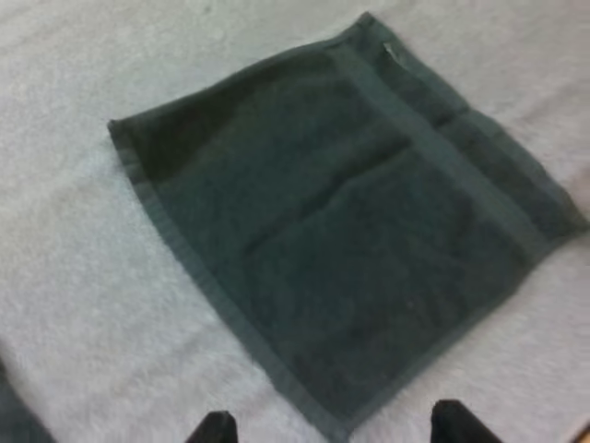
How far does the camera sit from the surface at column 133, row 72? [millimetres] 365 millimeters
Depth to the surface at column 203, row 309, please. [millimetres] 325 millimeters
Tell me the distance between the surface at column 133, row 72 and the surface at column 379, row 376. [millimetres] 244 millimeters
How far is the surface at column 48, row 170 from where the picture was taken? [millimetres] 335 millimeters
